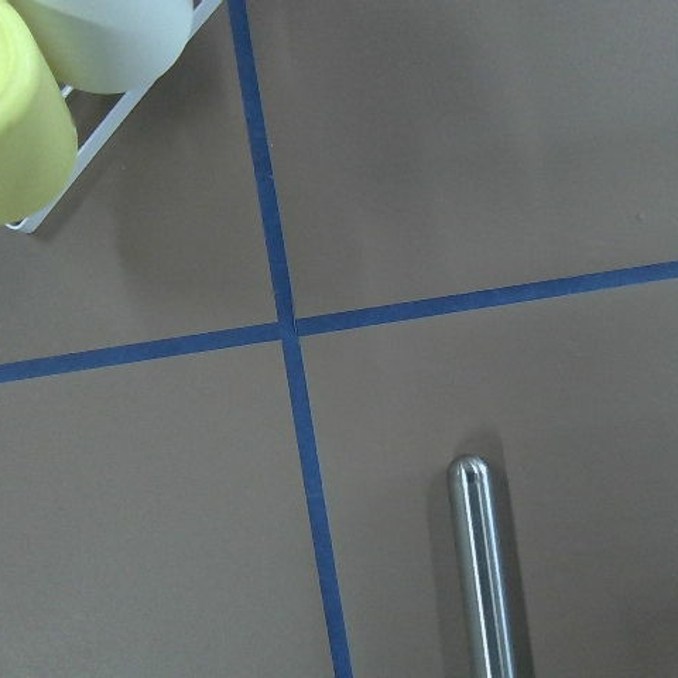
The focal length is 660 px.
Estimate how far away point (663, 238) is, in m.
0.374
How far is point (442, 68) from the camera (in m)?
0.364
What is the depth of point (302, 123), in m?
0.360
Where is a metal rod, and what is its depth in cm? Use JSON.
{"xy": [468, 472], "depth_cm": 35.5}
